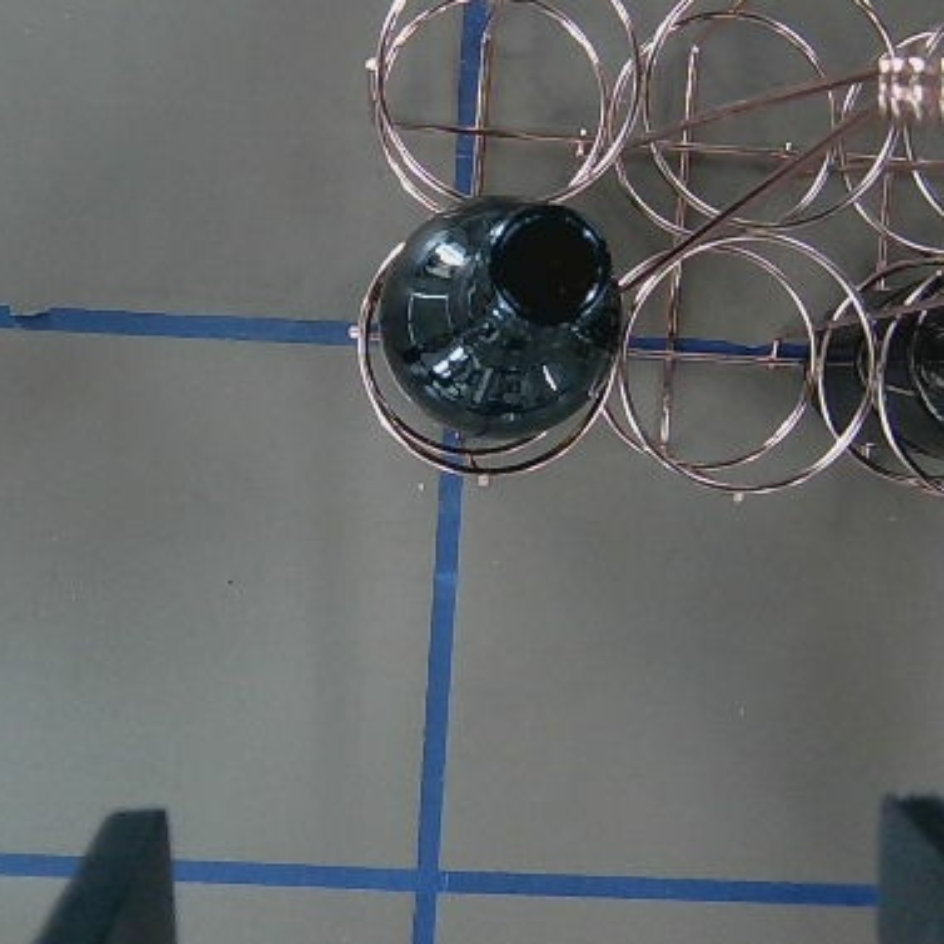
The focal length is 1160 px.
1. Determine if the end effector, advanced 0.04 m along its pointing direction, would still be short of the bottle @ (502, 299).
yes
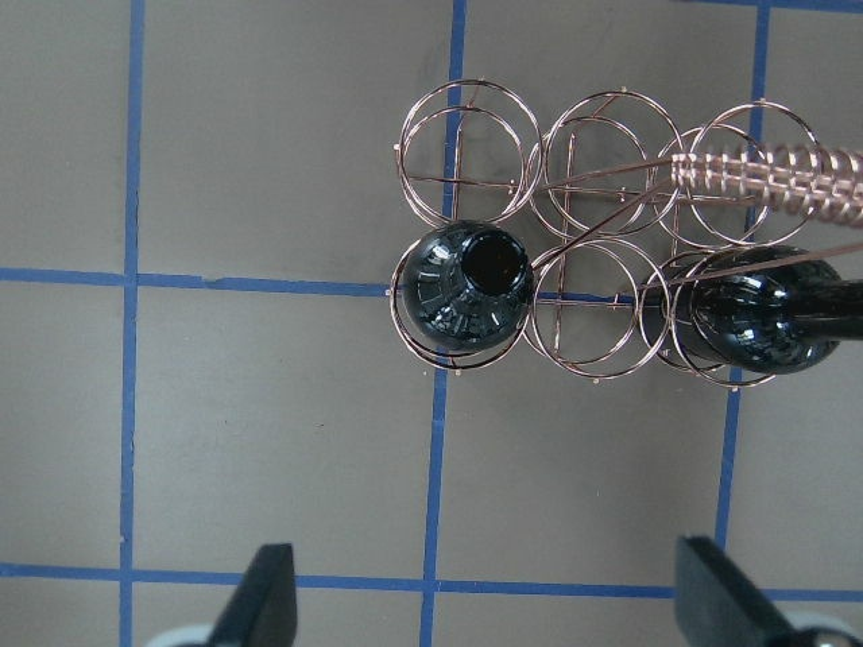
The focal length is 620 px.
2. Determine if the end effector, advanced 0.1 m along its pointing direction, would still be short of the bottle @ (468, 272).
no
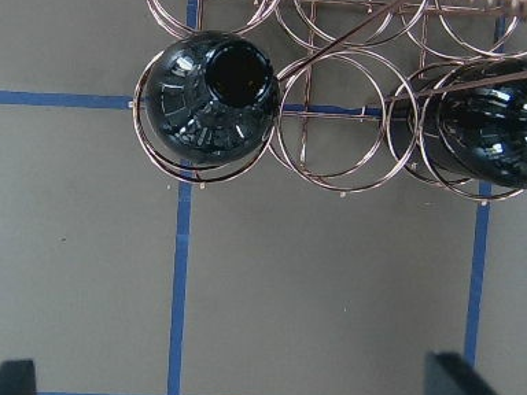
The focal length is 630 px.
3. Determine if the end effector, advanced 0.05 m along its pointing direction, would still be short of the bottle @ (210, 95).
yes
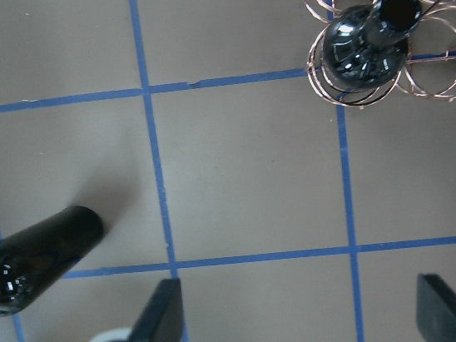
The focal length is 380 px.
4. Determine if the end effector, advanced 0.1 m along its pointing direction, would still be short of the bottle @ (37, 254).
yes
